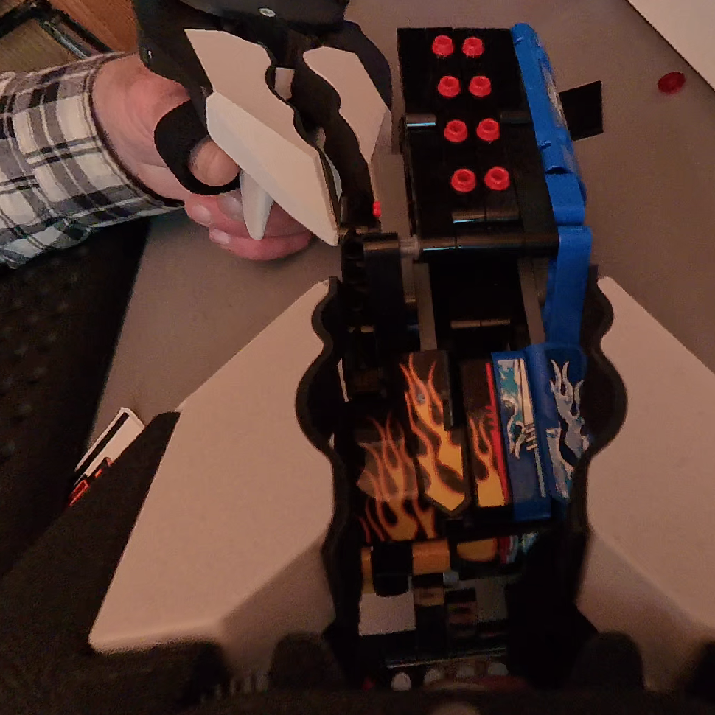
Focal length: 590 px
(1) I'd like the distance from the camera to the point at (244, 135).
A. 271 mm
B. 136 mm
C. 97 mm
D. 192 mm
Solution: D
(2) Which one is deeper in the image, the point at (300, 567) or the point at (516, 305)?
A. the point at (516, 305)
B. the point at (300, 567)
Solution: A
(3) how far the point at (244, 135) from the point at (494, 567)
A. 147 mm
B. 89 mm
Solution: A
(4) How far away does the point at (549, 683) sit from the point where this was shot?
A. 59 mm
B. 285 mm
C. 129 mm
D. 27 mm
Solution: C
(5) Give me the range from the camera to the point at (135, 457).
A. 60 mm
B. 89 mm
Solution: B
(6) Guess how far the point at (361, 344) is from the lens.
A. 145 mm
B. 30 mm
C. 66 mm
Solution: A
